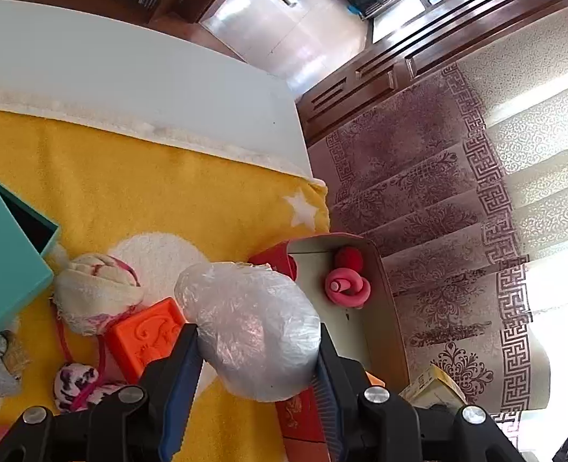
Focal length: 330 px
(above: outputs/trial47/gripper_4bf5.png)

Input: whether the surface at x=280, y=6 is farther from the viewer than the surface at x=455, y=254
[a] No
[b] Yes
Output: b
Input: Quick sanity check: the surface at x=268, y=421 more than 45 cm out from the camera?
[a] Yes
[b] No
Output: b
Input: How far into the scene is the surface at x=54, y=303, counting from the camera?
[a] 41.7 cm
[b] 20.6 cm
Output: b
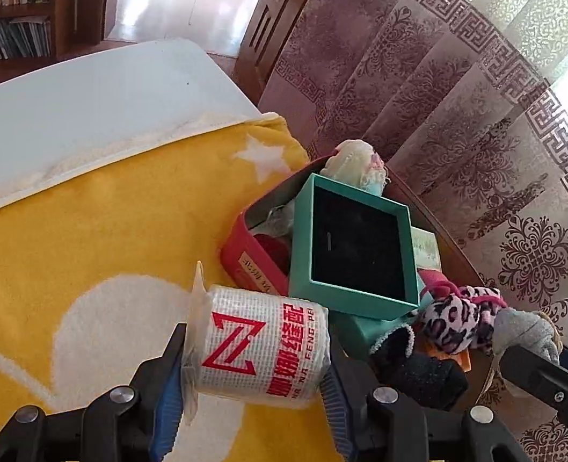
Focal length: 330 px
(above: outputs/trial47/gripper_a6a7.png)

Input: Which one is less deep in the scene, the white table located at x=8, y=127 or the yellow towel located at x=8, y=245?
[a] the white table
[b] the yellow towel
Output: b
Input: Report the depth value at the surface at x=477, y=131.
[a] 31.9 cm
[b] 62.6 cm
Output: a
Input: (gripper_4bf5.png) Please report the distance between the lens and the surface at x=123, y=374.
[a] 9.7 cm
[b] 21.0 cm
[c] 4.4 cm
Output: b
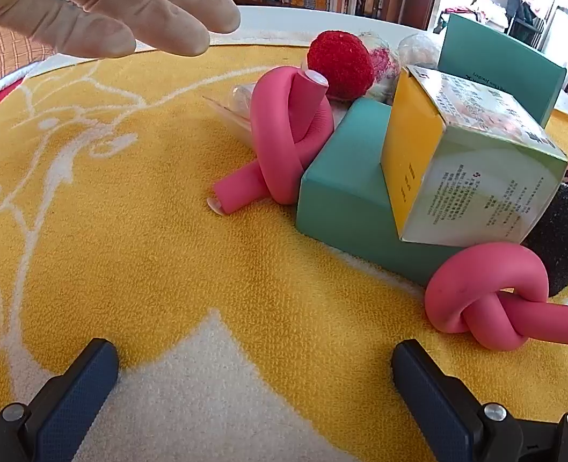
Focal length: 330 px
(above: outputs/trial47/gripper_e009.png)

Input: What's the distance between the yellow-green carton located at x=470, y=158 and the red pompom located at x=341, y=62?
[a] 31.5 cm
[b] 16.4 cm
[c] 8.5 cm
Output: c
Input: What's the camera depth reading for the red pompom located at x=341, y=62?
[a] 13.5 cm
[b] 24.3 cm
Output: a
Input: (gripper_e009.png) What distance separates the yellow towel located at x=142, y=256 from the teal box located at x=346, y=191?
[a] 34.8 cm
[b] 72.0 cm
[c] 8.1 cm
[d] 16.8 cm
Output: c
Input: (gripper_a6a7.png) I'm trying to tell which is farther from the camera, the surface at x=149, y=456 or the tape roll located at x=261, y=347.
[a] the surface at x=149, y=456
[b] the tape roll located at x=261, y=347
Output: b
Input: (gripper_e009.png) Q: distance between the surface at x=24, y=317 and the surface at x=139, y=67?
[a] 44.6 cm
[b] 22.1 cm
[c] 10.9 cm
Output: b
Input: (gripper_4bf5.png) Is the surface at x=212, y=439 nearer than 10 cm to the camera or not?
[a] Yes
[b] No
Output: b
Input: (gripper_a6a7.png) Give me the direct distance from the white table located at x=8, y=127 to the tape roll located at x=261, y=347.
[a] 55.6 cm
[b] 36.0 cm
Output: b
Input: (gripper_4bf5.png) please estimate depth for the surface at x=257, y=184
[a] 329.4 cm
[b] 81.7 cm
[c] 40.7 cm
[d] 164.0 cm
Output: c
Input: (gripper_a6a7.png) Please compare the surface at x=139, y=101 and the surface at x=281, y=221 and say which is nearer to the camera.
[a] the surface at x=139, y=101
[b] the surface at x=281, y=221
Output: b
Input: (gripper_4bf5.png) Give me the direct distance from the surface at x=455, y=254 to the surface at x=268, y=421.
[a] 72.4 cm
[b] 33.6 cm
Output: b
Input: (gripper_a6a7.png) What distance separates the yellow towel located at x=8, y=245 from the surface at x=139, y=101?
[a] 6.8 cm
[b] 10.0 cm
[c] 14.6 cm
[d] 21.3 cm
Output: d
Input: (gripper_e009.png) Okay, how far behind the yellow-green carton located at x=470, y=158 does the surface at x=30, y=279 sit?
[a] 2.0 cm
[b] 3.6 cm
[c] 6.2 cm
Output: b
